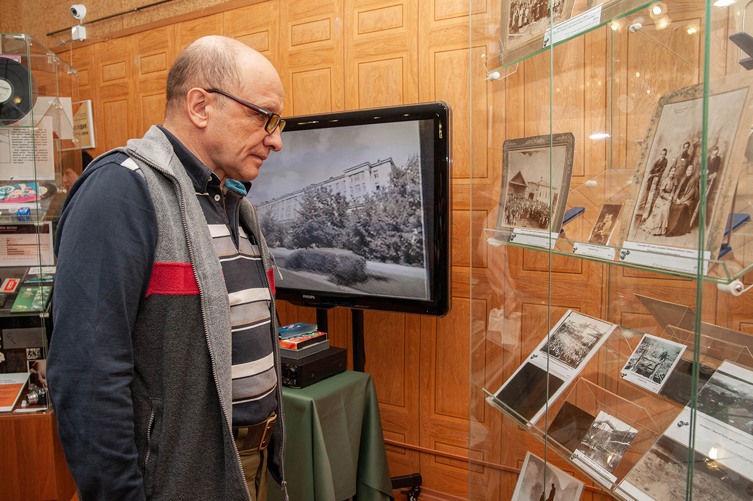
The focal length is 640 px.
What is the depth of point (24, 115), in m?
1.75
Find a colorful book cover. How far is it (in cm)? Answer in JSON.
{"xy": [302, 340], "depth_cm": 162.4}
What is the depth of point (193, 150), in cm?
102.6
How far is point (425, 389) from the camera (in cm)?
190.7
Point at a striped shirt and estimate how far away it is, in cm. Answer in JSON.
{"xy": [239, 290], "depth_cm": 104.0}
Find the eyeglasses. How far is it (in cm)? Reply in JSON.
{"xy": [258, 109], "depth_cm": 103.2}
